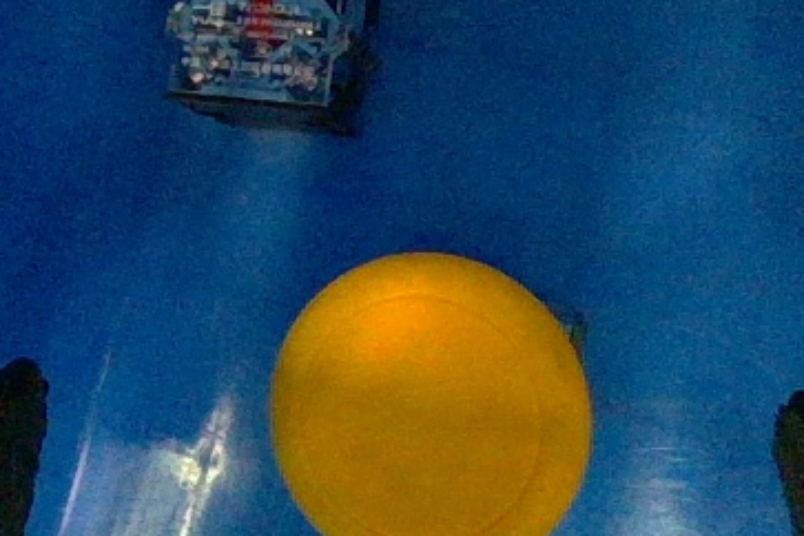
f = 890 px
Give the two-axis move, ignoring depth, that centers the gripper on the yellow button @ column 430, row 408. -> right: 0.005 m and down: 0.009 m
